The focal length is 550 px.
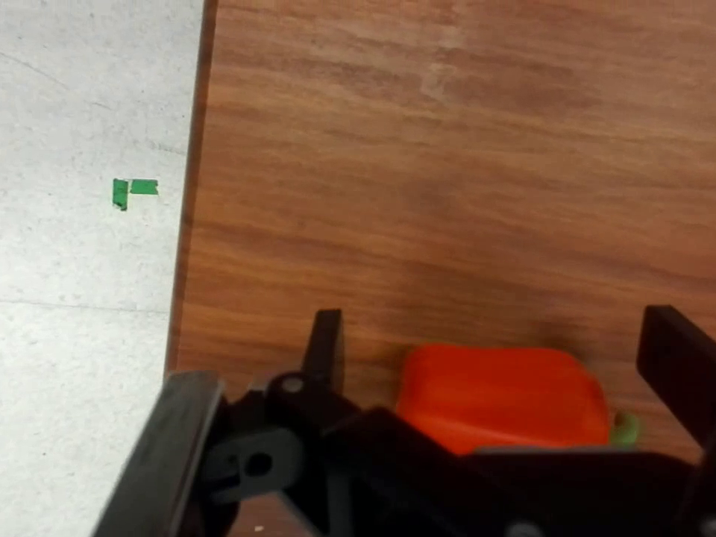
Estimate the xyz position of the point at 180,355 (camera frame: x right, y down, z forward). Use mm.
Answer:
(-57, 28, 181)

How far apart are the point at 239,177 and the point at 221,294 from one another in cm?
3.8

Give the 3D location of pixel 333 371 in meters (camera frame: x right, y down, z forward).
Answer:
(-0.006, 0.024, 0.127)

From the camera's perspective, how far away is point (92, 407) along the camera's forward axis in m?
0.914

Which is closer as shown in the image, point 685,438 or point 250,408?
point 250,408

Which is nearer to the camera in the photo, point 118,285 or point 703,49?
point 703,49

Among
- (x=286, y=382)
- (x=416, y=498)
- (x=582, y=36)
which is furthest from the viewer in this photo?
(x=582, y=36)

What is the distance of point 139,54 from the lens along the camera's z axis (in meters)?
0.871

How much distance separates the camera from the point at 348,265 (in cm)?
17.9

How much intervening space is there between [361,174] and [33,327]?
89.7 centimetres

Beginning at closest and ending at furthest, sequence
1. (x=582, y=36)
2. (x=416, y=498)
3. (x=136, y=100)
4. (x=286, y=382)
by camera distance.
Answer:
(x=416, y=498) → (x=286, y=382) → (x=582, y=36) → (x=136, y=100)

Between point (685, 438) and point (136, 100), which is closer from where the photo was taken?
point (685, 438)

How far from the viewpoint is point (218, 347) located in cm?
18.1

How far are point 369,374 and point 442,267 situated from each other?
4.3 cm

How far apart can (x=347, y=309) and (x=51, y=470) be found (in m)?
0.946

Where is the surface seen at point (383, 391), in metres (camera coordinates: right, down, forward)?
(0.009, 0.041, 0.182)

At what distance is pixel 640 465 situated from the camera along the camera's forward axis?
0.089 metres

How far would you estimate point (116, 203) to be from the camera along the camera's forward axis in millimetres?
889

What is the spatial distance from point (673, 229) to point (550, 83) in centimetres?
6.4

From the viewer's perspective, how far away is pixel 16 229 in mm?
890

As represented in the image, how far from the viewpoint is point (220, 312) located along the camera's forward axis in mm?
180

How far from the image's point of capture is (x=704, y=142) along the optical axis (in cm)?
17.5

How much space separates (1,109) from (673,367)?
1.004 m
